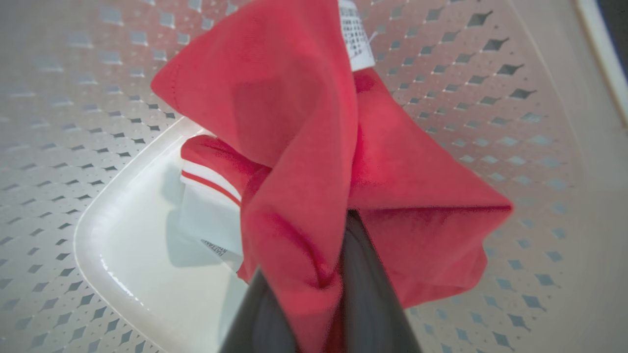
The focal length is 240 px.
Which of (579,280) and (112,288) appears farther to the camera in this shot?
(112,288)

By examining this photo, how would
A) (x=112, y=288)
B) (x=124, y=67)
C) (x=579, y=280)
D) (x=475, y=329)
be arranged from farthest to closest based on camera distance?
(x=112, y=288) > (x=475, y=329) > (x=579, y=280) > (x=124, y=67)

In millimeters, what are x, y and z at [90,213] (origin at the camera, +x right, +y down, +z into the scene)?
(-134, 27, 138)

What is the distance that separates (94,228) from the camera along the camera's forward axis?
14.6 centimetres

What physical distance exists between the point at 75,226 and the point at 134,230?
0.037 meters

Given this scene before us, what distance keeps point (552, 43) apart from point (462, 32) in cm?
3.3

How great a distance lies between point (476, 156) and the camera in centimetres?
14.9

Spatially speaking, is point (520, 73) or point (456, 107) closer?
point (520, 73)

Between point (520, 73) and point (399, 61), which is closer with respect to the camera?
point (520, 73)

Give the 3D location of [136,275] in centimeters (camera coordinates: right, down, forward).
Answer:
(-13.1, 7.8, 17.1)

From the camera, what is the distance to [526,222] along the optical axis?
5.45 inches

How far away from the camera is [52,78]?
0.224ft

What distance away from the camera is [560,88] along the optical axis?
92 mm

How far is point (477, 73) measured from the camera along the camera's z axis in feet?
0.370

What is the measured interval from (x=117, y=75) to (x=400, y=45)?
13.3 centimetres

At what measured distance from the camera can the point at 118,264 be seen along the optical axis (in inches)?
6.46

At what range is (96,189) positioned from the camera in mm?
130

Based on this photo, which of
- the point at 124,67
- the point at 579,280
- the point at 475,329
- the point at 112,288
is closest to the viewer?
the point at 124,67

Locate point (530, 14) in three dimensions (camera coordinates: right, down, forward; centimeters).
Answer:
(7.9, -5.7, 8.2)

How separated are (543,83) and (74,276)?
26.5cm

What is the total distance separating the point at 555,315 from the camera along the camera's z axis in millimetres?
115

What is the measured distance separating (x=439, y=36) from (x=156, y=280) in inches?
9.53

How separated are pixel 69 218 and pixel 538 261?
0.865ft
